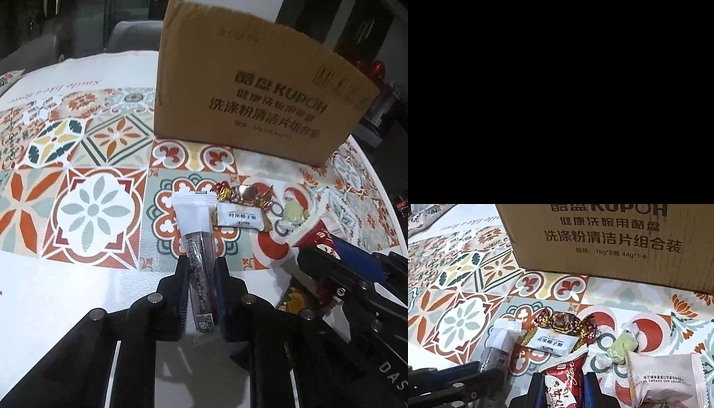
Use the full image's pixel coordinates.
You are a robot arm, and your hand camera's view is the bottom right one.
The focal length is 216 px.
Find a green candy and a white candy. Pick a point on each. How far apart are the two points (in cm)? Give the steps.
Green candy: at (622, 349), depth: about 16.5 cm
White candy: at (552, 344), depth: about 18.2 cm
Offset in the image plane: about 5.6 cm
Depth offset = 18.2 - 16.5 = 1.7 cm
Distance = sqrt(offset in the image plane^2 + depth offset^2) = sqrt(5.6^2 + 1.7^2) = 5.9 cm
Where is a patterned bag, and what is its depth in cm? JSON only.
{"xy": [428, 214], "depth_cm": 57.8}
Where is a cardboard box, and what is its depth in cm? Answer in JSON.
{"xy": [616, 220], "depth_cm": 16.7}
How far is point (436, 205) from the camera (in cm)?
61.4
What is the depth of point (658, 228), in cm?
15.6
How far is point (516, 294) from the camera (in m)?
0.248
